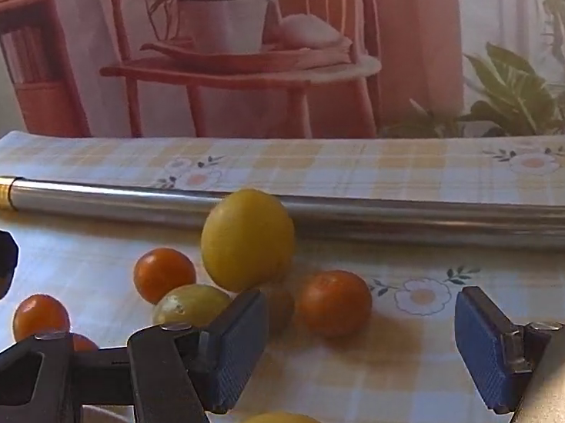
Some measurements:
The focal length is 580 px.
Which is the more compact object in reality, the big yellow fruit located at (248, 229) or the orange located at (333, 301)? the orange
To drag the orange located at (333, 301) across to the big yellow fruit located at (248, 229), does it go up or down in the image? up
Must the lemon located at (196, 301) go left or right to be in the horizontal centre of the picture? right
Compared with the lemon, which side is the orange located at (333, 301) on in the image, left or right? right
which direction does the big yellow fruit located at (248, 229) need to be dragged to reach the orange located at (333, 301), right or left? right
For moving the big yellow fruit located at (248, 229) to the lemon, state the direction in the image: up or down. down
